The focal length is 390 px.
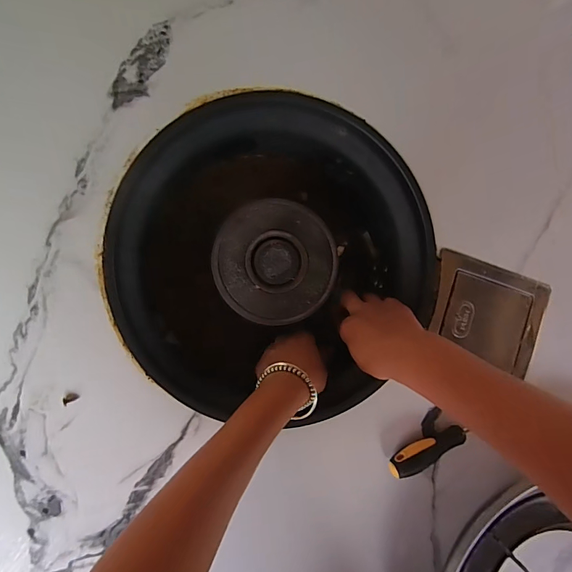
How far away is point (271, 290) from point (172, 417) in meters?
0.160

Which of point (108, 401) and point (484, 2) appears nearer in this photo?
point (108, 401)

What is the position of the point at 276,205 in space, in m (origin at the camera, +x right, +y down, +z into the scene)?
(-0.010, -0.084, 0.415)

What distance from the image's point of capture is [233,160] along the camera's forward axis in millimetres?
482

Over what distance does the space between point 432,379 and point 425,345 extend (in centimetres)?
2.9

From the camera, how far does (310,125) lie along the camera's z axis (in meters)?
0.425

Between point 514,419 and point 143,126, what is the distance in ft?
1.301

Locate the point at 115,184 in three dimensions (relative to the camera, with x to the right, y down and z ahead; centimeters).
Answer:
(-16.2, -9.6, 37.6)

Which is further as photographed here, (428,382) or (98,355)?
(98,355)

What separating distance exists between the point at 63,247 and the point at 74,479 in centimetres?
21.7

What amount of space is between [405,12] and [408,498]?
0.506 m

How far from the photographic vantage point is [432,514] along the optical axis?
411 millimetres

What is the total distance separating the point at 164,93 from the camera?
0.382m

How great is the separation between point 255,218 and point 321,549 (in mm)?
360

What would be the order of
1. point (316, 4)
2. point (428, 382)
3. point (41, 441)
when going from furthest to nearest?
point (316, 4)
point (41, 441)
point (428, 382)

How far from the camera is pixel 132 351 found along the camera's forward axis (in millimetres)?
374

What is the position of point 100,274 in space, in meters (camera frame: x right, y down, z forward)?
(-0.174, -0.011, 0.370)

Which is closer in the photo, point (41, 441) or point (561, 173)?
point (41, 441)

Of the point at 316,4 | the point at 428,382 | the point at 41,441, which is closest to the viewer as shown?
the point at 428,382

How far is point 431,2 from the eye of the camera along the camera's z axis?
1.351 ft

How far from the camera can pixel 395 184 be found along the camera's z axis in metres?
0.425

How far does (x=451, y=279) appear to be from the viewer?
1.374 ft

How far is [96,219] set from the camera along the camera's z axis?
370 millimetres
